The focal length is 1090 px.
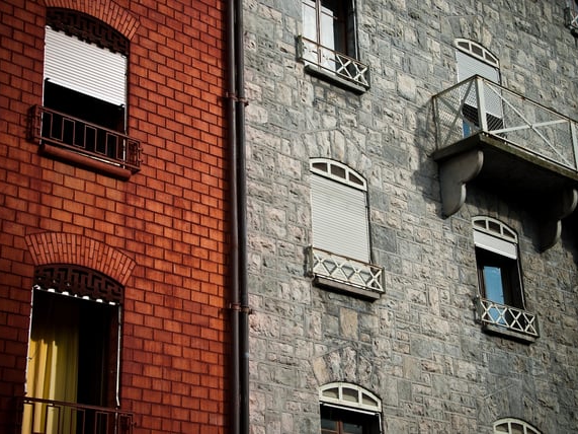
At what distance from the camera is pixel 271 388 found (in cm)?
1592

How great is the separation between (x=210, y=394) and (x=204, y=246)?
2.17 meters

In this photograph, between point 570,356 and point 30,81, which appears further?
point 570,356

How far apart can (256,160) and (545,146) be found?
770cm

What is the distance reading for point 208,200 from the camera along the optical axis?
1623cm

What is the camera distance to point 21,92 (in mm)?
14677

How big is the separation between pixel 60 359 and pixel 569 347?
1087cm

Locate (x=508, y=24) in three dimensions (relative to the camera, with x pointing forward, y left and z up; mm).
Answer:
(23479, -4729, 4130)

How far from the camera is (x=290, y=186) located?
1753 centimetres

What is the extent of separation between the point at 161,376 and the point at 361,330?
4121 millimetres

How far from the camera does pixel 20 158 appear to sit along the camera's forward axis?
47.0 ft

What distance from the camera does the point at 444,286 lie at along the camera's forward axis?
19.3m

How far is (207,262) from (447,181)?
236 inches

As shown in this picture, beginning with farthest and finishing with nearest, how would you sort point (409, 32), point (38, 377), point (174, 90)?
point (409, 32) > point (174, 90) > point (38, 377)

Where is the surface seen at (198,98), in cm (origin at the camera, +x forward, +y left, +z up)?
(1676, 138, 181)

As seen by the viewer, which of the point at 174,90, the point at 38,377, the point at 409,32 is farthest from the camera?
the point at 409,32

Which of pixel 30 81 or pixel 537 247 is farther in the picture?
pixel 537 247

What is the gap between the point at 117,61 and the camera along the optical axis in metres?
16.0

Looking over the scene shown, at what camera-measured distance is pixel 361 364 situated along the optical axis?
56.9ft

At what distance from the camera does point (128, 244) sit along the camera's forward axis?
1503 cm

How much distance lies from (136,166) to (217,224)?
158 centimetres

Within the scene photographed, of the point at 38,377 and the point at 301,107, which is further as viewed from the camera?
the point at 301,107

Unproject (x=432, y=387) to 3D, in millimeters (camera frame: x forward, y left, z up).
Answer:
(18294, -2410, -2860)
